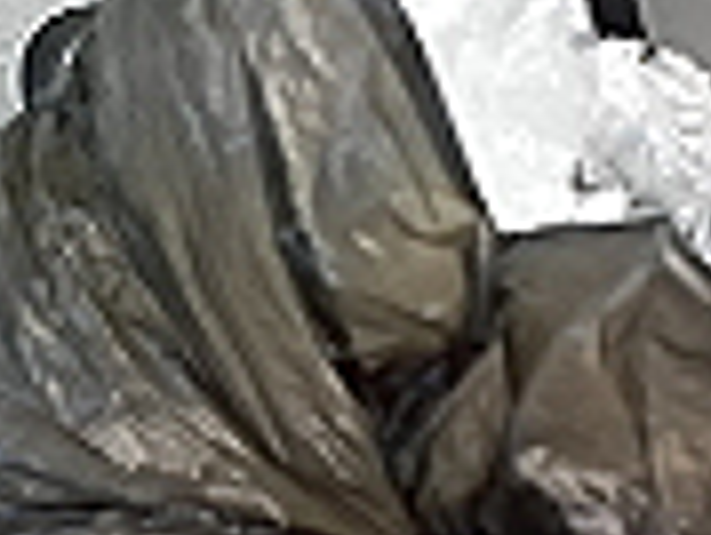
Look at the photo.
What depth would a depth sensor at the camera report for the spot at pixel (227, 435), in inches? The spot at pixel (227, 435) sits about 5in away.
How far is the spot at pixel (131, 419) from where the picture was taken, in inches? 5in, roughly.
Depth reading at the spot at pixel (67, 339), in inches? It's about 5in away.
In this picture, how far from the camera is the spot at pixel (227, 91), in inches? 5in.
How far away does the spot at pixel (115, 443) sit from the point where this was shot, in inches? 5in or so.
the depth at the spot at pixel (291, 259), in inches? I'd estimate 5in.
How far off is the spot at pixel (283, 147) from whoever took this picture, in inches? Somewhere near 5in.
